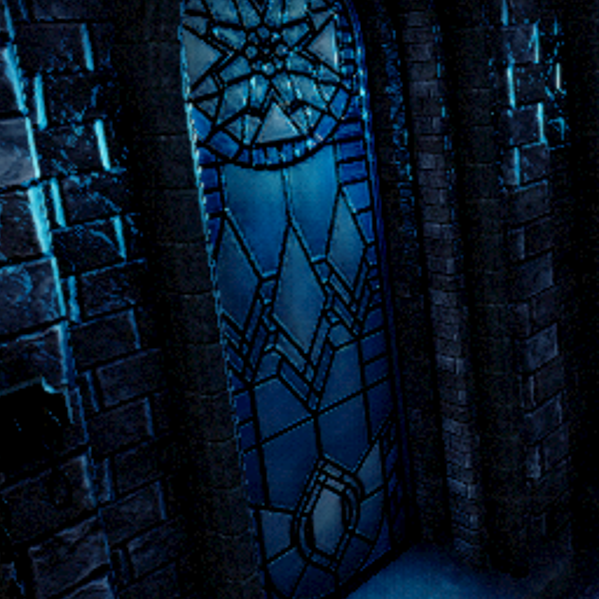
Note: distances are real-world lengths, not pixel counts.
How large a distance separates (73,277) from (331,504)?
2.18 meters

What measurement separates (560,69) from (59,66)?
3.14 meters

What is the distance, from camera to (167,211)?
2920mm

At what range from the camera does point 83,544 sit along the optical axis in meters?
3.13

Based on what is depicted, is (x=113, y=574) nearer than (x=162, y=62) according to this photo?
No

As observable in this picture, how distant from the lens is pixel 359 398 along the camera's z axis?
4.48 meters

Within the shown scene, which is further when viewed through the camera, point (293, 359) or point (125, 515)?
point (293, 359)

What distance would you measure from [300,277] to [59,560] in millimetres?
1650

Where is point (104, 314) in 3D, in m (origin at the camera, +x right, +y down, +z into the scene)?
(-0.70, 0.03, 3.07)

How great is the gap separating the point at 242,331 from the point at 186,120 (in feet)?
4.56

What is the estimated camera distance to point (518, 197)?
4.36 metres

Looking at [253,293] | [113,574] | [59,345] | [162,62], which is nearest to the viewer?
[162,62]

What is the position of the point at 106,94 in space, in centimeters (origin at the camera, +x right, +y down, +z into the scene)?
(-70, -77, 291)

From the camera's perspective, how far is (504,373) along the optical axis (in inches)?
166

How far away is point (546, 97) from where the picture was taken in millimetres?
4492

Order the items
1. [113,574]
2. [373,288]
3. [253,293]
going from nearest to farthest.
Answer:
[113,574] → [253,293] → [373,288]

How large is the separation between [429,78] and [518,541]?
109 inches

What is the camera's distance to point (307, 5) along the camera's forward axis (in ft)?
12.5

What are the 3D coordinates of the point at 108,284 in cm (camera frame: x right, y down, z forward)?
(-68, -8, 306)

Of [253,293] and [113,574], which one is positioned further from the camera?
[253,293]

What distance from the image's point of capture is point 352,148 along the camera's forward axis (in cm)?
414

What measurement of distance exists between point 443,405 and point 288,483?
0.96 metres

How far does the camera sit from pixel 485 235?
157 inches
